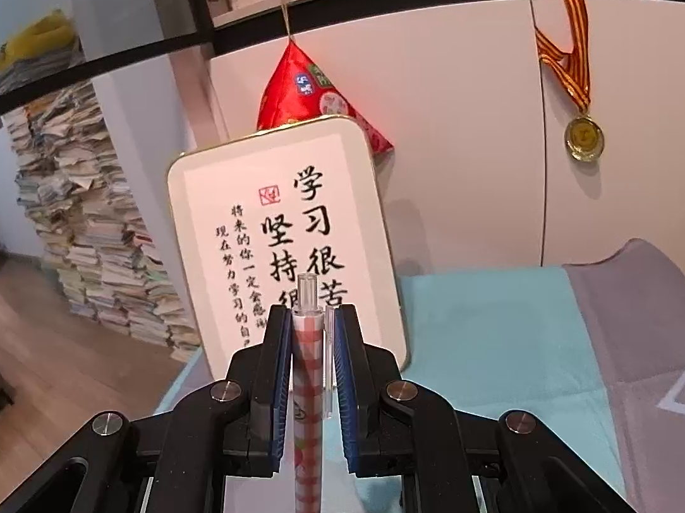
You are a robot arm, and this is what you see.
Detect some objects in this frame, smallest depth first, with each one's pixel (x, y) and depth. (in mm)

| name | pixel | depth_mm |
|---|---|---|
| white rectangular sign | [253, 214] | 346 |
| gold medal | [584, 137] | 435 |
| red triangular pouch | [297, 90] | 498 |
| stack of books | [74, 187] | 1031 |

